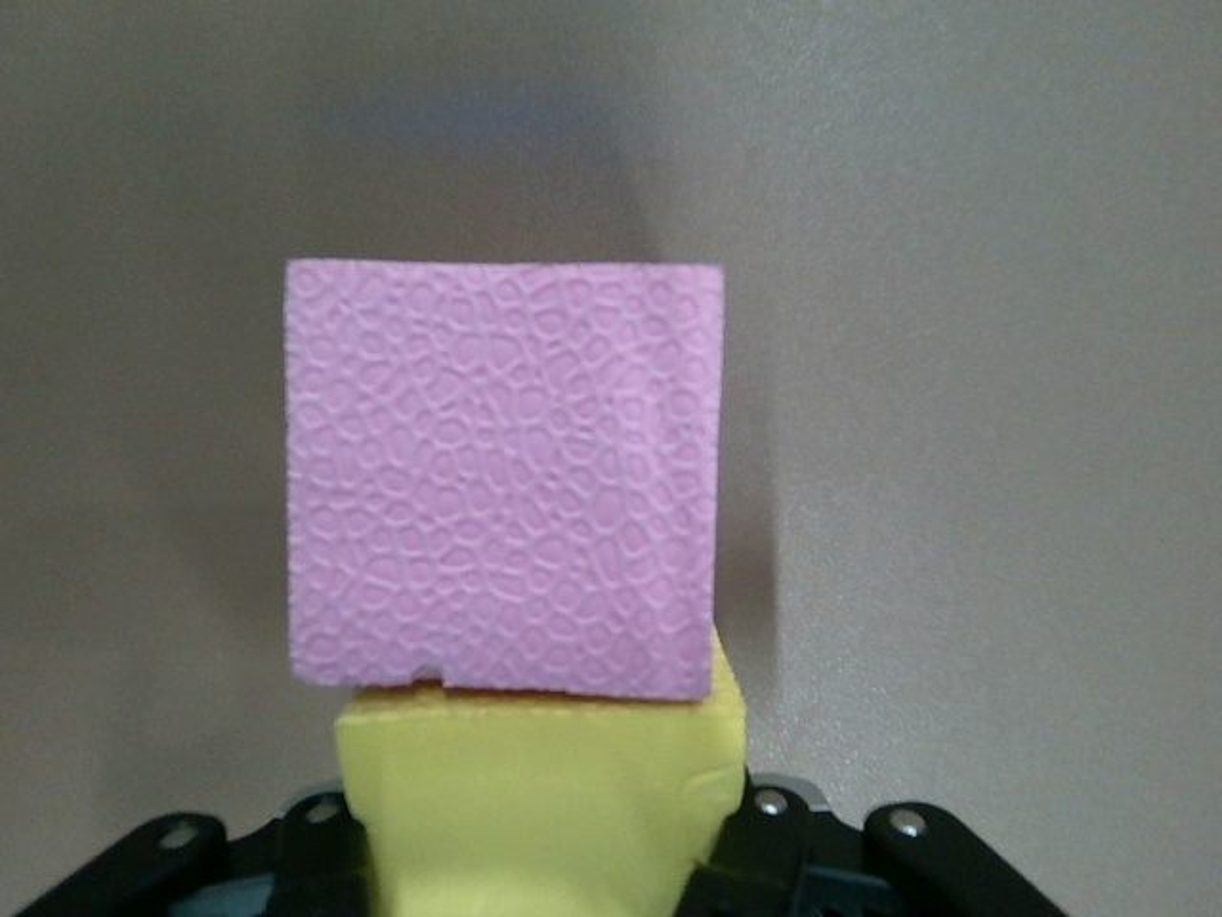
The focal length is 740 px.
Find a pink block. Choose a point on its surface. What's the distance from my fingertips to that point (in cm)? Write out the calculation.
Where the fingertips would meet: pixel (566, 730), depth ≈ 16.4 cm
Pink block: pixel (503, 425), depth ≈ 10.1 cm
Forward = object depth - fingertip depth = 10.1 - 16.4 = -6.3 cm
Right of the fingertips ≈ -0.5 cm
Down from the fingertips ≈ -6.5 cm
Total distance = sqrt(forward^2 + right^2 + down^2) = sqrt((-6.3)^2 + (-0.5)^2 + (-6.5)^2) = 9.1 cm
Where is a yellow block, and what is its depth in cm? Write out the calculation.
Location: (503, 803)
Edges: (366, 824), (744, 771)
Apparent span = sqrt((744 - 366)^2 + (824 - 771)^2) = 382 px
Actual span ≈ 5.6 cm
Distance from the camera = focal length * actual span / apparent span = 740 * 5.6 / 382 = 10.8 cm
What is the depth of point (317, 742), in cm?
16.7
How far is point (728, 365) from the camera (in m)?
0.16
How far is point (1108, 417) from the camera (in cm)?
15.8
